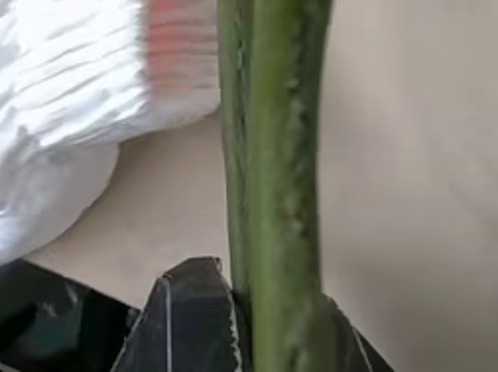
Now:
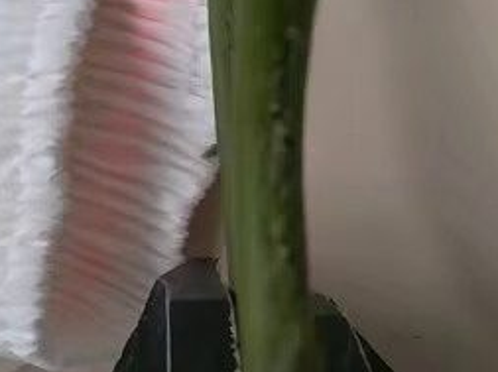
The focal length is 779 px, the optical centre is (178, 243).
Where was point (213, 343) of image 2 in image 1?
on the gripper
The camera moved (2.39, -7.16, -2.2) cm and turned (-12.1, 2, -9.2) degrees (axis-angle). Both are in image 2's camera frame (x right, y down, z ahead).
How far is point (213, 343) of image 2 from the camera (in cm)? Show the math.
In image 1: it moves with the camera, so can't triangulate
Depth by eye ≈ 7.2 cm
